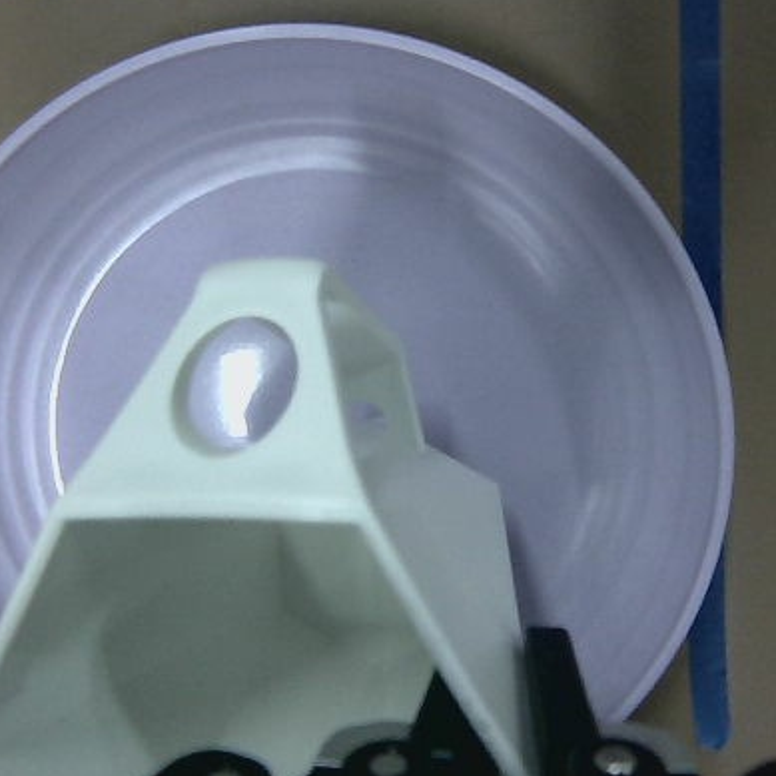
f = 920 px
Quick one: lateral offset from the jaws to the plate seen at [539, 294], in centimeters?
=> About 1.3 centimeters to the right.
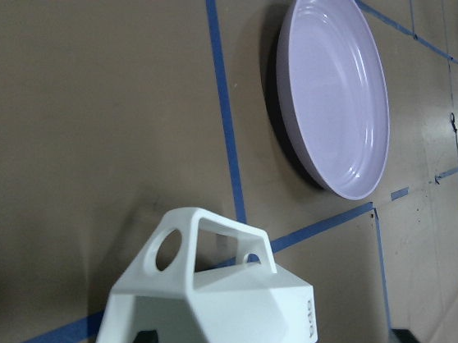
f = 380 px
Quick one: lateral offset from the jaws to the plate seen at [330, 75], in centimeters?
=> About 7.1 centimeters to the right.
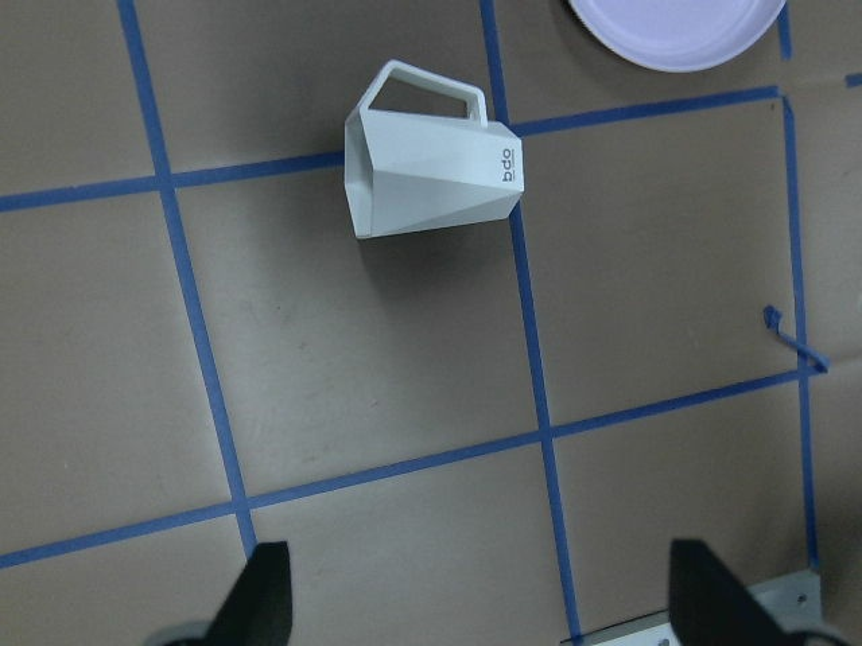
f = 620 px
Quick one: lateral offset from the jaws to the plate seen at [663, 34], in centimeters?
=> About 15.8 centimeters to the right.
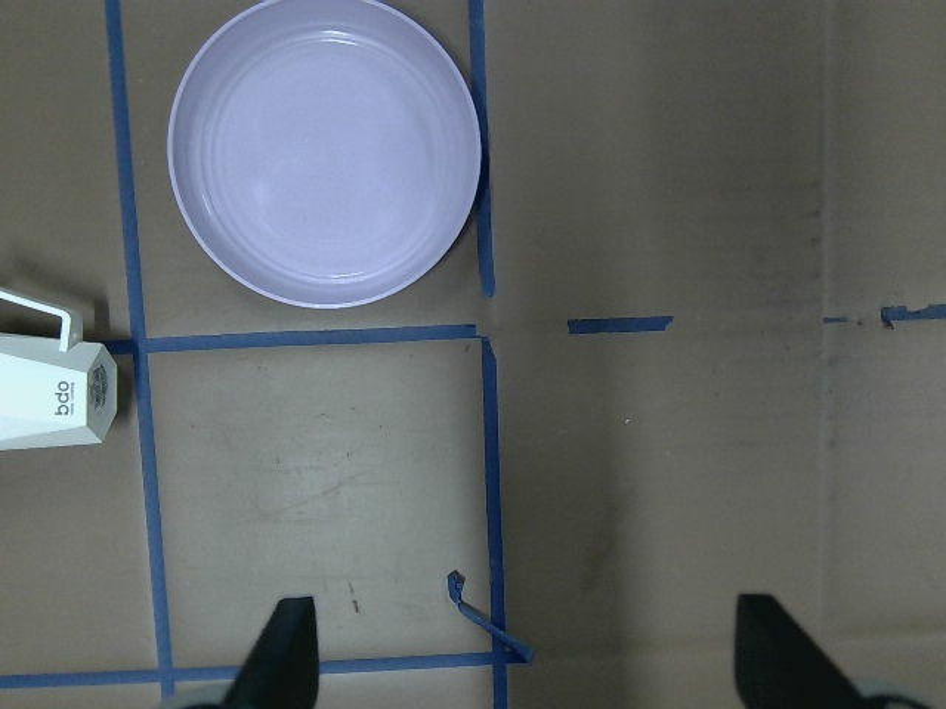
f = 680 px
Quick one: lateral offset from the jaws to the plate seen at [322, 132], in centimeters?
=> About 11.5 centimeters to the left.
